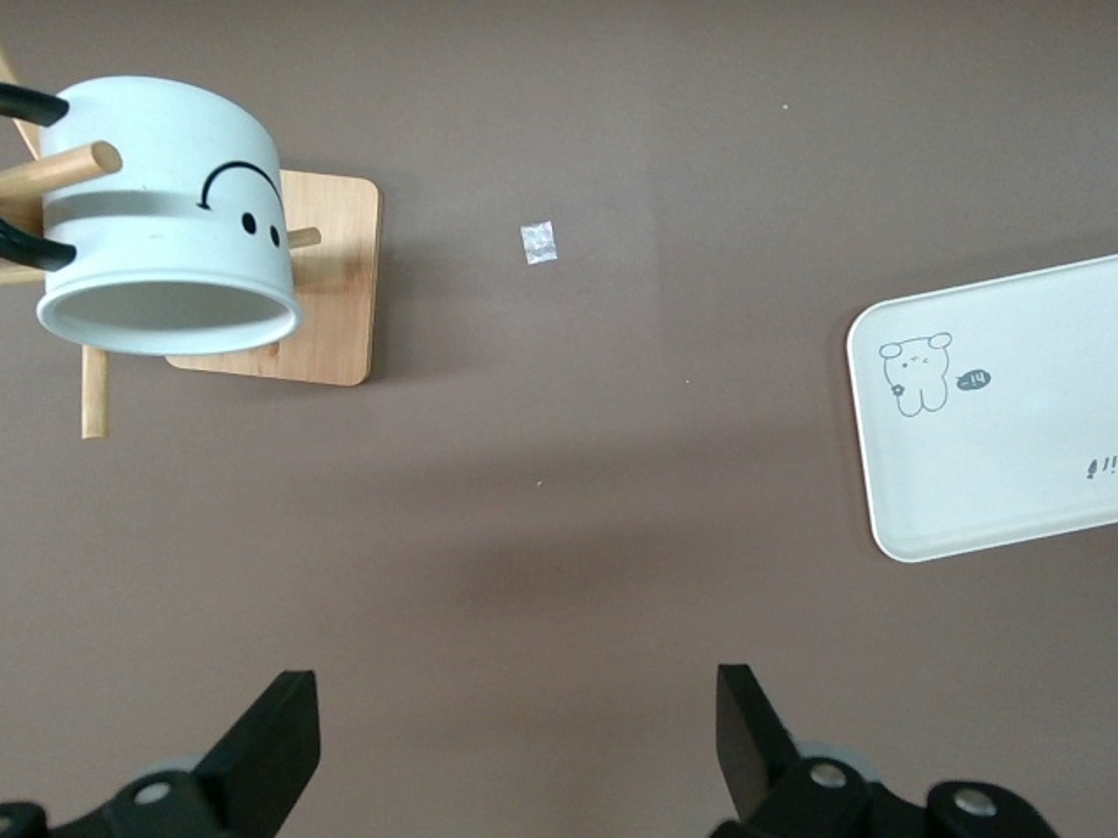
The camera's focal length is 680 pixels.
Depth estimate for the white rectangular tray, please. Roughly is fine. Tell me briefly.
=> Roughly 22 inches.
